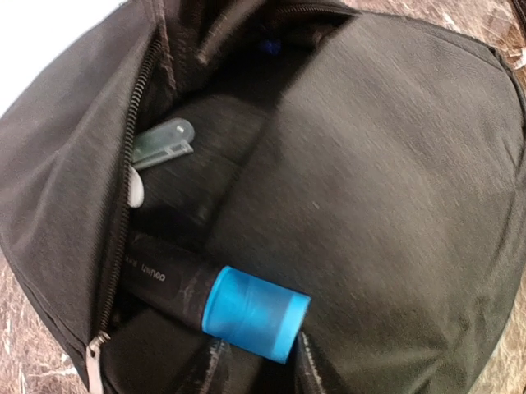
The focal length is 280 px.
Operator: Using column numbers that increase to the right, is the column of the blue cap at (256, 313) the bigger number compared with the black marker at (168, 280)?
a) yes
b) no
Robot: a)
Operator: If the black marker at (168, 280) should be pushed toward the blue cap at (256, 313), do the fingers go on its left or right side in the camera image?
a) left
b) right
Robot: a)
